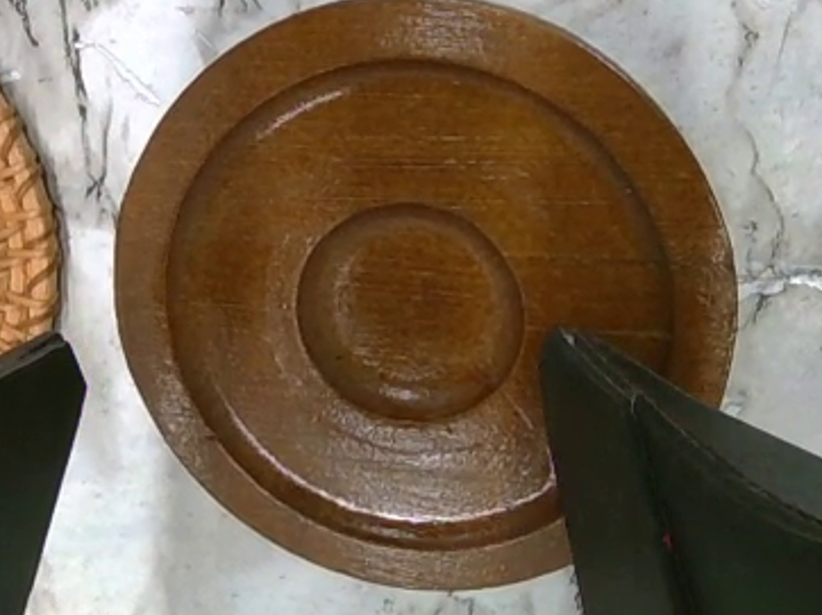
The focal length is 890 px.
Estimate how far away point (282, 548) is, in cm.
17.3
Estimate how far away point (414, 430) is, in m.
0.16
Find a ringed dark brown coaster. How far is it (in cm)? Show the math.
Position in the image: (400, 184)
Edge pixels: (216, 498), (614, 71)
Size in pixels = √((614 − 216)² + (498 − 71)²) = 584 px
Actual size ≈ 10.7 cm
Distance from the camera = focal length × actual size ÷ size in pixels = 890 × 10.7 ÷ 584 = 16.3 cm
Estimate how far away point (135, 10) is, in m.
0.16
